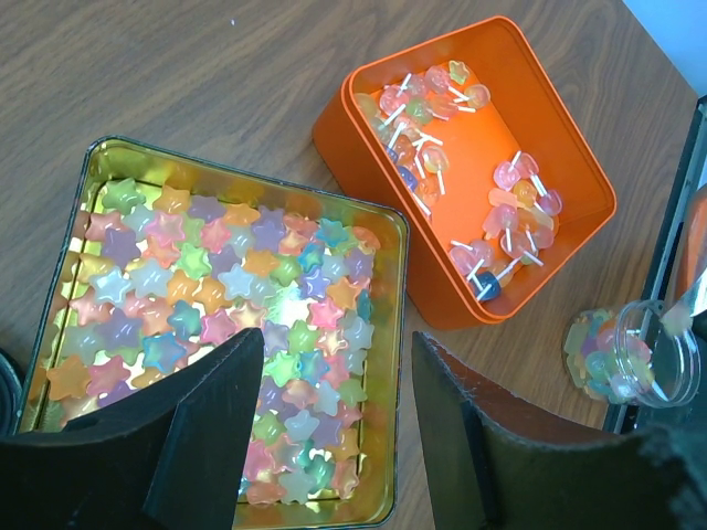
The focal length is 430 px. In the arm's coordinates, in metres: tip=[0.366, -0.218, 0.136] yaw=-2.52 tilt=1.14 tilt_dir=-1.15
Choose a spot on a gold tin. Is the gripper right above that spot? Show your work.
Gold tin: pixel (114, 159)
Going straight down, the gripper lands at: (264, 357)
Offset right in the picture ≈ -0.088 m
Offset up in the picture ≈ 0.095 m
Picture right, in the arm's axes = (cos(yaw), sin(yaw)) = (cos(-2.52), sin(-2.52)) = (-0.813, -0.582)
Picture up, in the arm's axes = (-sin(yaw), cos(yaw)) = (0.582, -0.813)
Move = offset right × picture right + offset up × picture up = -0.088 × (-0.813, -0.582) + 0.095 × (0.582, -0.813) = (0.127, -0.026) m
Target = tip + move = (0.366, -0.218) + (0.127, -0.026) = (0.493, -0.244) m
Length of the move = √(0.127² + (-0.026)²) = 0.130 m
Lined up (within 0.02 m)? 0.130 ≥ 0.02, so no
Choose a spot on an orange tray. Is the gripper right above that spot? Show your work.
Orange tray: pixel (526, 116)
Going straight down, the gripper lands at: (264, 357)
Offset right in the picture ≈ 0.210 m
Offset up in the picture ≈ 0.207 m
Picture right, in the arm's axes = (cos(yaw), sin(yaw)) = (cos(-2.52), sin(-2.52)) = (-0.813, -0.582)
Picture up, in the arm's axes = (-sin(yaw), cos(yaw)) = (0.582, -0.813)
Move = offset right × picture right + offset up × picture up = 0.210 × (-0.813, -0.582) + 0.207 × (0.582, -0.813) = (-0.050, -0.291) m
Target = tip + move = (0.366, -0.218) + (-0.050, -0.291) = (0.316, -0.509) m
Length of the move = √((-0.050)² + (-0.291)²) = 0.295 m
Lined up (within 0.02 m)? 0.295 ≥ 0.02, so no
